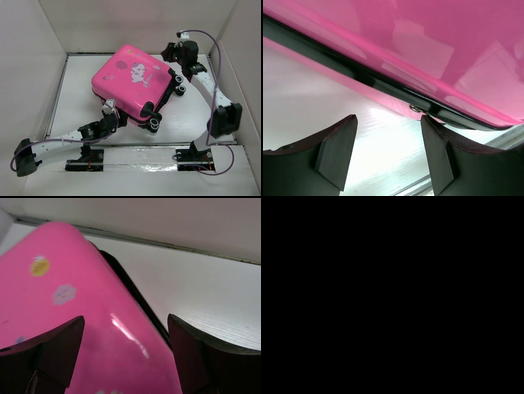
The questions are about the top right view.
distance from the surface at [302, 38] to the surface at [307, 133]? 13.3cm
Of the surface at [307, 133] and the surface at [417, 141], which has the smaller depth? the surface at [307, 133]
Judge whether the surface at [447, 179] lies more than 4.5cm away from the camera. yes
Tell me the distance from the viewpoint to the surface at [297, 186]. 6.4cm
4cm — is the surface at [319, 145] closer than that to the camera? no
